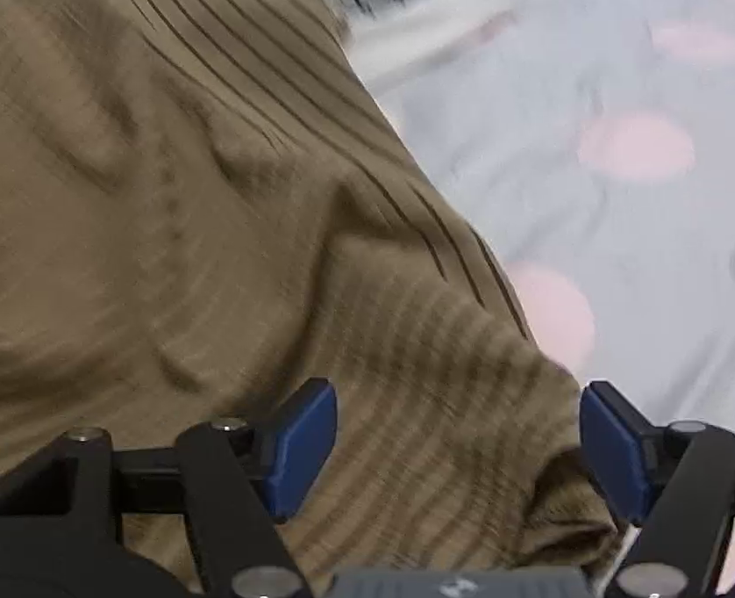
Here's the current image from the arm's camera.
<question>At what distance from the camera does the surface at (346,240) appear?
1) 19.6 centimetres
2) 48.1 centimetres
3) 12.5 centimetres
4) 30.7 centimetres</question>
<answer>4)</answer>
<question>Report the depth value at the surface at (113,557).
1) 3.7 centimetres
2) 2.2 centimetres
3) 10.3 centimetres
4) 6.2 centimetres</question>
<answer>4)</answer>
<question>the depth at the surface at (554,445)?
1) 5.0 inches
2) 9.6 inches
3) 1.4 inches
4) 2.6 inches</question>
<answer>2)</answer>
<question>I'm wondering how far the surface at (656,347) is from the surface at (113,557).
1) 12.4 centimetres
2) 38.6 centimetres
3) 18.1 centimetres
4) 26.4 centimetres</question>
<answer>4)</answer>
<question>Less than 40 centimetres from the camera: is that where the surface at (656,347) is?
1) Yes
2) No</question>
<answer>1)</answer>
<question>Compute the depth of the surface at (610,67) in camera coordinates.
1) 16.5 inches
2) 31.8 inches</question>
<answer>1)</answer>
